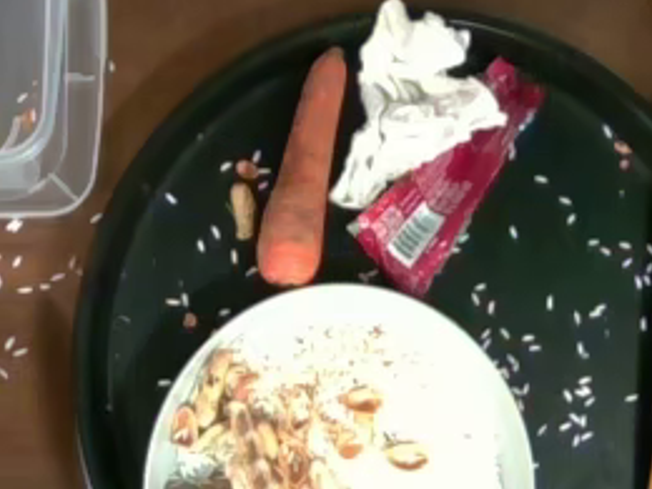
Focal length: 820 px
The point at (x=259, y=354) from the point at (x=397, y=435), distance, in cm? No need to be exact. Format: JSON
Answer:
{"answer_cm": 8}
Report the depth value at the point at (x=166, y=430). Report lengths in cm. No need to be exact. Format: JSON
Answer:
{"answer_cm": 37}
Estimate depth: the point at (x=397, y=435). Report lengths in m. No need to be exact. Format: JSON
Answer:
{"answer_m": 0.40}
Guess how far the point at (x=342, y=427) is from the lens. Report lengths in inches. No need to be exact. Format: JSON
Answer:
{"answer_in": 15}
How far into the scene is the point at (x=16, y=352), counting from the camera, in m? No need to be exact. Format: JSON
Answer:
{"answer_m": 0.37}
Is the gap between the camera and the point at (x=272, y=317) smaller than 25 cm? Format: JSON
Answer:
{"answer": false}
